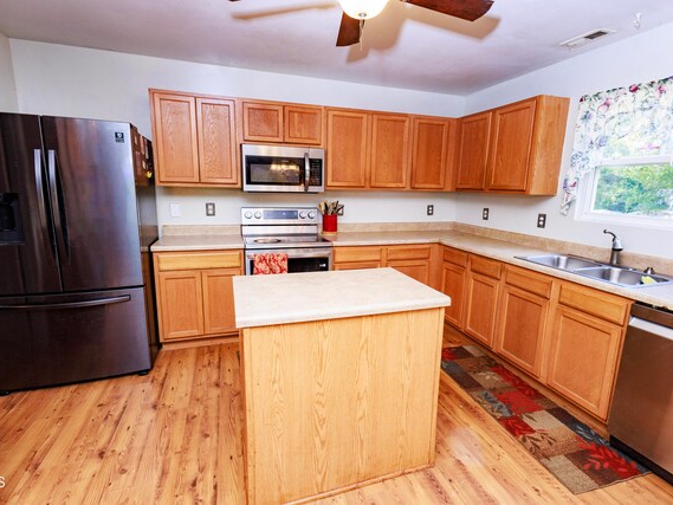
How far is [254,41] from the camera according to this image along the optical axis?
265 cm

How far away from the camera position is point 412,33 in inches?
94.6

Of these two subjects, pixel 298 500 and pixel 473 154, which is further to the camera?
pixel 473 154

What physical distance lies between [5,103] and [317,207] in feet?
8.41

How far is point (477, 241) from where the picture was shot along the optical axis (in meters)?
3.40

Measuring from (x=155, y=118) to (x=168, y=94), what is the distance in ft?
0.75

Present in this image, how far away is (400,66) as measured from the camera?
3.08 m

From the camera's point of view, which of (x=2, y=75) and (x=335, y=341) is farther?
(x=2, y=75)

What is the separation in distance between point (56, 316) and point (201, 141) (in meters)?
1.67

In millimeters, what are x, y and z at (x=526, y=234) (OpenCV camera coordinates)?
(1760, -163, 3225)

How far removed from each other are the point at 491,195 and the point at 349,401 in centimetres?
291

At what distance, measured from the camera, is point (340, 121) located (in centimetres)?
339

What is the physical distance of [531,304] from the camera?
8.14 feet

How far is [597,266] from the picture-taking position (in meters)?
2.45

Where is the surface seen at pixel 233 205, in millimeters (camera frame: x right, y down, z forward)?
(-999, -460, 3483)

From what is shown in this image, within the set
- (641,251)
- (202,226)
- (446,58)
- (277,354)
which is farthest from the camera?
(202,226)

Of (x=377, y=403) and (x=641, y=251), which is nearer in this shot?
(x=377, y=403)

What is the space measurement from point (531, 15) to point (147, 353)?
3393mm

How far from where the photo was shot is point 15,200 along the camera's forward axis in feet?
7.42

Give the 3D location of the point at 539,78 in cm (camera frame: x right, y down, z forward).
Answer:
(177, -151, 304)

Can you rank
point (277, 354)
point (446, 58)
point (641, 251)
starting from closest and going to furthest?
point (277, 354) → point (641, 251) → point (446, 58)

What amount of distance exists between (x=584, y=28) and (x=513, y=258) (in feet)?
5.08

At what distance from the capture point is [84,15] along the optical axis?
232cm
